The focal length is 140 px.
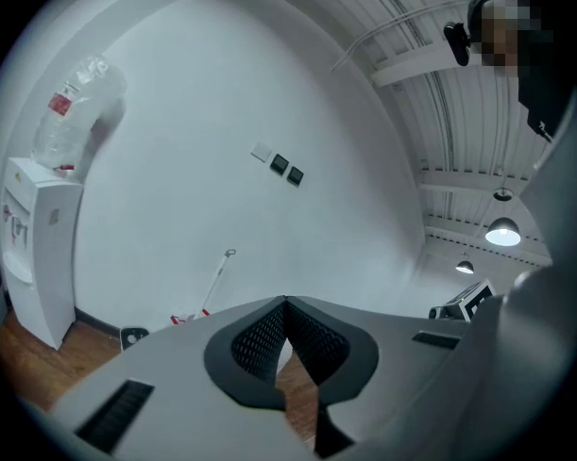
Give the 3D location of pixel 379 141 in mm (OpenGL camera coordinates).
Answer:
(942, 917, -1173)

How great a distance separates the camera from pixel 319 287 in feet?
3.638

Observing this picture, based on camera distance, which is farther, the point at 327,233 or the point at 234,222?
the point at 327,233

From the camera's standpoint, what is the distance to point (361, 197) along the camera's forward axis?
3.772ft

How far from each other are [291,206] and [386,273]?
2055 mm

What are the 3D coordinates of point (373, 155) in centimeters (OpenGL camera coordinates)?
(82.3, 72.8, -115.0)

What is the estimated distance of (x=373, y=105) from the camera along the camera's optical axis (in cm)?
103.8

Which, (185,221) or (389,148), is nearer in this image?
(185,221)

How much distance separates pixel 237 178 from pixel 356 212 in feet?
3.230

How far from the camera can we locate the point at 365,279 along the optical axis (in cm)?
155.4

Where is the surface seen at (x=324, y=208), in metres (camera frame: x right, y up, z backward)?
(0.247, 0.149, -0.952)

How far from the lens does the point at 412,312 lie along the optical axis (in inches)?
139.02

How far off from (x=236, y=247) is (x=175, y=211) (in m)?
0.336

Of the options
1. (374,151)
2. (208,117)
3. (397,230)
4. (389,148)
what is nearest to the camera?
(208,117)

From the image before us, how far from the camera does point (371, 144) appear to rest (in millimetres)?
1112

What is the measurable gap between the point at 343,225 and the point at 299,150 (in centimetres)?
66.1

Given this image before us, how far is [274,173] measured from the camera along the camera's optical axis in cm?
72.1

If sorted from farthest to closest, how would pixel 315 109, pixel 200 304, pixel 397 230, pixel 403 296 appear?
pixel 403 296, pixel 397 230, pixel 315 109, pixel 200 304

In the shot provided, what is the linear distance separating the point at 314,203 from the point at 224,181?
0.557 meters

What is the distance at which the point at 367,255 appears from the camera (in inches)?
56.26

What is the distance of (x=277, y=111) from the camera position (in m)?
0.639

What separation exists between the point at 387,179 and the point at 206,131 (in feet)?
5.728
